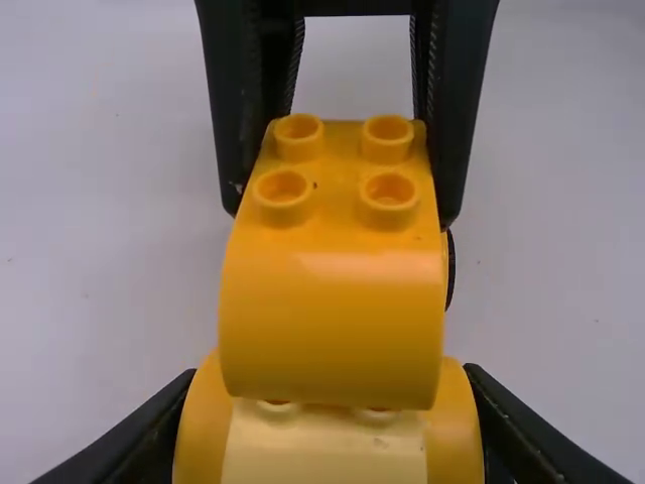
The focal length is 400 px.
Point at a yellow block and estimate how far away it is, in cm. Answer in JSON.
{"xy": [333, 297], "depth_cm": 6.1}
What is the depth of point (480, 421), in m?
0.065
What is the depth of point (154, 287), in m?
0.131
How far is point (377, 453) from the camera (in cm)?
6.6
